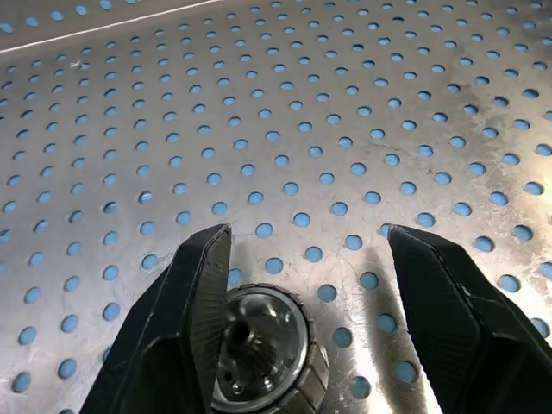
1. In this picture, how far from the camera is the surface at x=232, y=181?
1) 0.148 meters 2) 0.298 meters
1
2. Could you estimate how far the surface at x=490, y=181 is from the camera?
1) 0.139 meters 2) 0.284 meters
1
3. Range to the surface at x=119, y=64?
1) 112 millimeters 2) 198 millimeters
2
